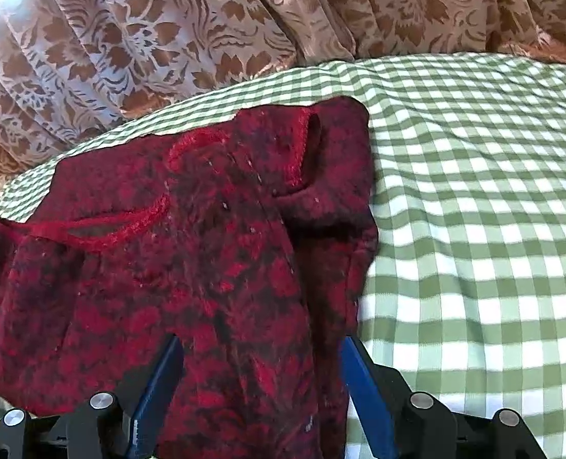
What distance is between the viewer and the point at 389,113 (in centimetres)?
32.7

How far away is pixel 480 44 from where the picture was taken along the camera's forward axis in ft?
1.32

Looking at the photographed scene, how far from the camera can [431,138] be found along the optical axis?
0.924 ft

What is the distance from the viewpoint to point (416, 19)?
410 mm

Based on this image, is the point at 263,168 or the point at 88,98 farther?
the point at 88,98

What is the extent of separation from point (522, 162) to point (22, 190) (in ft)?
3.04

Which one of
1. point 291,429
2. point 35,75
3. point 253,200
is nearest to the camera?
point 291,429

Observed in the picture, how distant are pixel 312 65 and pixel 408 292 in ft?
1.43

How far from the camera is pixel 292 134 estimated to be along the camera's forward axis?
0.24m

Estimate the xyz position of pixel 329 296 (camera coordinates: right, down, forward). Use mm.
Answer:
(27, 38, 179)

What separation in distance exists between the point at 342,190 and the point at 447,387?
13.9 cm

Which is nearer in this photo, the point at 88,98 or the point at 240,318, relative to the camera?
the point at 240,318

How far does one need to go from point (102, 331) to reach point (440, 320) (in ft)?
0.72

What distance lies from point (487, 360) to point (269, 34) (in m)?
0.53

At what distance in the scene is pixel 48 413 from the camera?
141mm

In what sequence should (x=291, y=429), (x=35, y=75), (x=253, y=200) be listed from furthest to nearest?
(x=35, y=75) → (x=253, y=200) → (x=291, y=429)

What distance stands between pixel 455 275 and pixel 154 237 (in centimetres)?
20.9

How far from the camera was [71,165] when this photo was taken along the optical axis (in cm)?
36.2

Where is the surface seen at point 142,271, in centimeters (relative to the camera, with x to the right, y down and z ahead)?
(-10.1, 2.8, 21.1)

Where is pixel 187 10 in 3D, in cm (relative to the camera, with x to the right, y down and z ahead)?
(-15.5, -38.5, 43.5)

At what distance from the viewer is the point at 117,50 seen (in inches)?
19.20

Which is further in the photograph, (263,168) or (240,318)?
(263,168)

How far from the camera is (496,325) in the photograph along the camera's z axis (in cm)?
15.3
